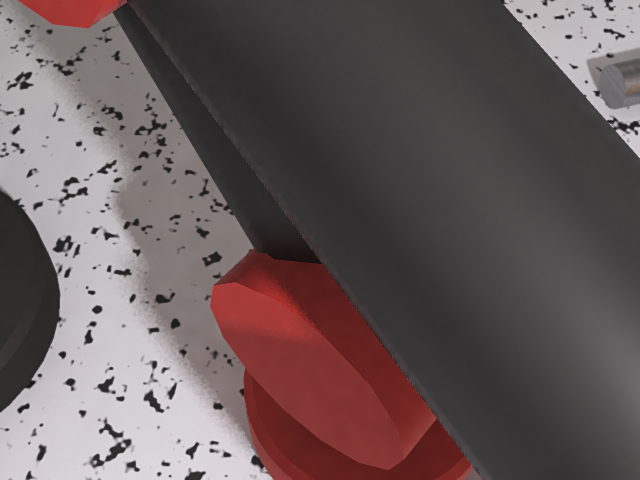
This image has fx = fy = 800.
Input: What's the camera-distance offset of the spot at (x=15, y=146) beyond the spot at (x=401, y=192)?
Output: 313mm
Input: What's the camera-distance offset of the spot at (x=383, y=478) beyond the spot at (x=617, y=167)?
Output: 173mm
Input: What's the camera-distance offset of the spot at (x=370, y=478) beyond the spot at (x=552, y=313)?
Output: 184mm
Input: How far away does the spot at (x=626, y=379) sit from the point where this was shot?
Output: 129mm
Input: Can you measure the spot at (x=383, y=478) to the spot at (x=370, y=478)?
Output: 5mm
